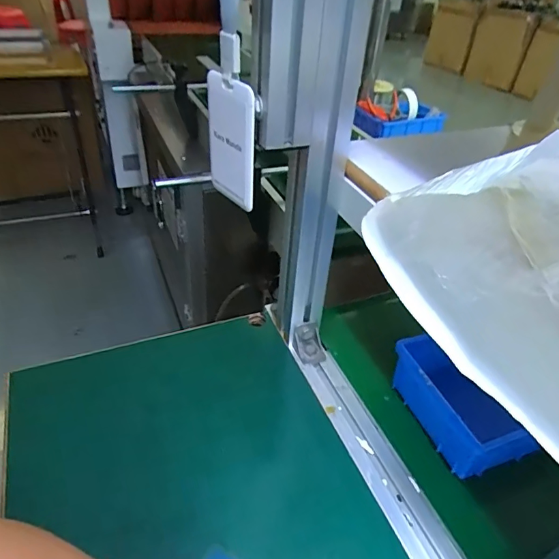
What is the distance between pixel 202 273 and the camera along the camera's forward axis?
1.23m

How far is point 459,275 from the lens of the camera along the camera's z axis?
0.23 meters

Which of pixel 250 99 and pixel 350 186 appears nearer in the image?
pixel 250 99

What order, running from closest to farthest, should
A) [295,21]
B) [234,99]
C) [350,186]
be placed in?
[295,21] < [234,99] < [350,186]

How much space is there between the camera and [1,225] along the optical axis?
154.7 cm

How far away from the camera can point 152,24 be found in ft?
4.06

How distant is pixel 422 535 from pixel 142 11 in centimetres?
130.3

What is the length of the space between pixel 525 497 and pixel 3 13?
196.6 centimetres

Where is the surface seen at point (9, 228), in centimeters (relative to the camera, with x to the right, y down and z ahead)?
(-93.9, -17.7, 157.2)

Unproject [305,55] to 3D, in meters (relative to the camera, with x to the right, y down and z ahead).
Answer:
(0.020, -0.171, 0.344)

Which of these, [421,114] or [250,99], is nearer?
[250,99]

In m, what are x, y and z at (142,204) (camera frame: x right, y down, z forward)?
(-0.557, -0.304, 1.838)

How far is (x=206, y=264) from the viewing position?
3.889ft

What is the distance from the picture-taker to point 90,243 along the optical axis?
164.5 centimetres

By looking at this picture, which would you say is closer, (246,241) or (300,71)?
(300,71)

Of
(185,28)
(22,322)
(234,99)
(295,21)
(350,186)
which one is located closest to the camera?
(295,21)

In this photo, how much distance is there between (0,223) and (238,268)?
0.96 meters

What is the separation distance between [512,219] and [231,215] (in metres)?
0.82

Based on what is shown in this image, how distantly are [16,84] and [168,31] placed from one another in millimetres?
422

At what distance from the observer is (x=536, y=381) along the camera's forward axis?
0.703ft

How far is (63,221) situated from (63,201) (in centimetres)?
11.9

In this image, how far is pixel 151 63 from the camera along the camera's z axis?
1135 millimetres

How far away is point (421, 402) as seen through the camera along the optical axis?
1.477 ft
